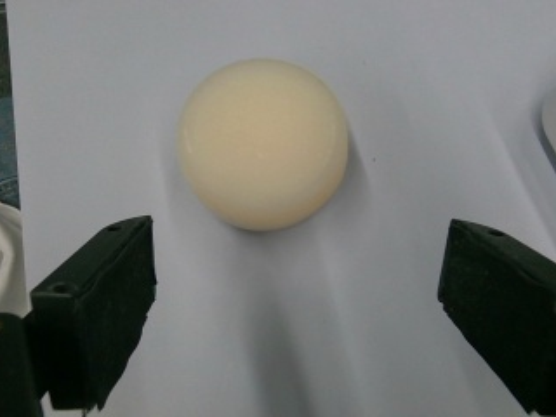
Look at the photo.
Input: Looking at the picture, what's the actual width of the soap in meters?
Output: About 0.063 m, judging by the image.
